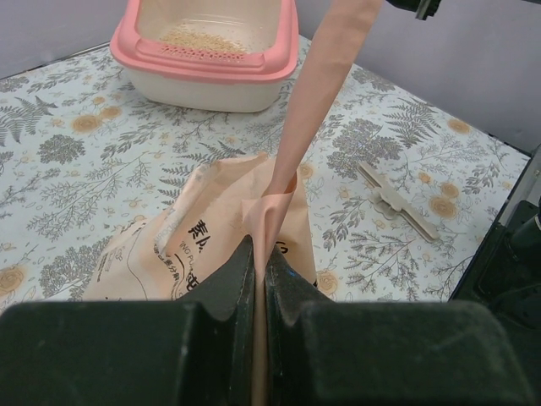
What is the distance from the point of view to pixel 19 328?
31 mm

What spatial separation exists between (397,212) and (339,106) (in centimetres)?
23.6

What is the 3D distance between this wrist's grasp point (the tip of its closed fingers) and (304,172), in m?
0.34

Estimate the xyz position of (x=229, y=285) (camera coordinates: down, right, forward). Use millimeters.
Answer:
(21, -9, 89)

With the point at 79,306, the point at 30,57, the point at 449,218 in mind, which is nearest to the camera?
the point at 79,306

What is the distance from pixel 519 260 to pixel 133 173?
0.51 m

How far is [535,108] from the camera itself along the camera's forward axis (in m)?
0.57

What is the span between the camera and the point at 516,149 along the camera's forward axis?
594 millimetres

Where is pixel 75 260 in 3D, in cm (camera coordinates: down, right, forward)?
(5.8, -20.4, 35.6)

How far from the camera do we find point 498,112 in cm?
60.5

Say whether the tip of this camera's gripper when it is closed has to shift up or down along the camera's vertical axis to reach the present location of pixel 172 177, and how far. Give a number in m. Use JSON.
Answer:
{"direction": "up", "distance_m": 0.057}

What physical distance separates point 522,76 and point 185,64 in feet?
1.83

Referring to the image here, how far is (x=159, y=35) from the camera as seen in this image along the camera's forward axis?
649 millimetres

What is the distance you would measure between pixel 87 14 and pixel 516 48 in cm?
75.4

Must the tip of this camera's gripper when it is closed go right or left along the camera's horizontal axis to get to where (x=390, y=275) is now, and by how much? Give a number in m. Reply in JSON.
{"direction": "right", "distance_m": 0.150}

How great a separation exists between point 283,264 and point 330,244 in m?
0.31

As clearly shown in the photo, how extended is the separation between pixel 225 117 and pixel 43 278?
33.5cm

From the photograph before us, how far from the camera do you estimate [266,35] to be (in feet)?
2.29

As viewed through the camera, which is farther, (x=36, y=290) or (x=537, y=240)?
(x=537, y=240)

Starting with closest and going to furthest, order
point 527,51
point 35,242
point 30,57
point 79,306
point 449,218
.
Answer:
1. point 79,306
2. point 35,242
3. point 449,218
4. point 527,51
5. point 30,57

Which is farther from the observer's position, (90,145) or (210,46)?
(210,46)

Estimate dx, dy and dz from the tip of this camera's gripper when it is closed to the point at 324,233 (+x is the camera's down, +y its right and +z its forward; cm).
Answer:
(1.7, 7.7, 26.5)

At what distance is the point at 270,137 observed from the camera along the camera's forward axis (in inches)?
20.28

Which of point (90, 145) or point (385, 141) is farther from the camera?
point (385, 141)

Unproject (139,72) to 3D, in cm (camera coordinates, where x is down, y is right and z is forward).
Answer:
(-19.1, -17.9, 47.1)

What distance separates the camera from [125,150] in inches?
18.25

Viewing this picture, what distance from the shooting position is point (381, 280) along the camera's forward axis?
1.256 feet
